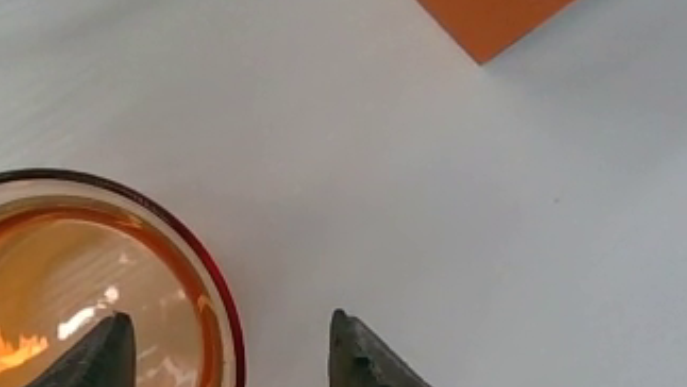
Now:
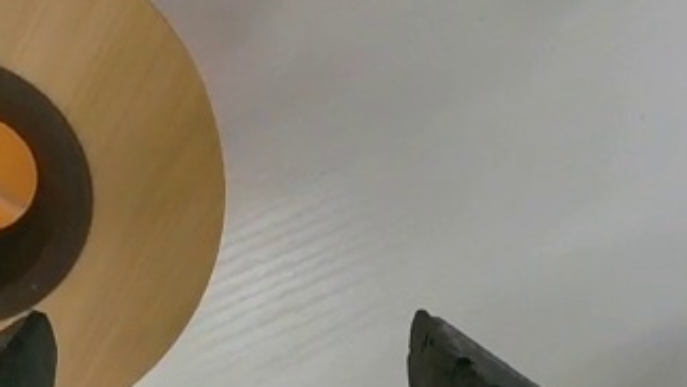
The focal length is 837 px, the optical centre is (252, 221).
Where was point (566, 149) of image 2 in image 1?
[673, 335]
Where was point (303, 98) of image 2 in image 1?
[377, 302]
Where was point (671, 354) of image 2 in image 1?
out of view
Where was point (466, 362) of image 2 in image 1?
on the gripper
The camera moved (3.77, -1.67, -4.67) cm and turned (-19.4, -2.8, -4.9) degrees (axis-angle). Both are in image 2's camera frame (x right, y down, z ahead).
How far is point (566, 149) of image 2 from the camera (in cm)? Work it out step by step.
In image 1: (673, 335)
Lens distortion: small
Corrected for the turn = (673, 335) rotated by (19.4, 2.8, 4.9) degrees = (728, 87)
Shift in x = 728 − 566 = 162 px
Pixels from centre = 728 − 252 = 476 px
Depth = (focal length × move right − pixels from centre × move ahead) / shift = (837 × 3.77 − 476 × (-4.67)) / 162 = (3155.49 − (-2222.92)) / 162 = 5378.41 / 162 = 33.2 cm
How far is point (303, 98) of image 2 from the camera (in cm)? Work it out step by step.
In image 1: (377, 302)
Lens distortion: small
Corrected for the turn = (377, 302) rotated by (19.4, 2.8, 4.9) degrees = (428, 27)
Shift in x = 428 − 303 = 125 px
Pixels from centre = 428 − 252 = 176 px
Depth = (focal length × move right − pixels from centre × move ahead) / shift = (837 × 3.77 − 176 × (-4.67)) / 125 = (3155.49 − (-821.92)) / 125 = 3977.41 / 125 = 31.8 cm
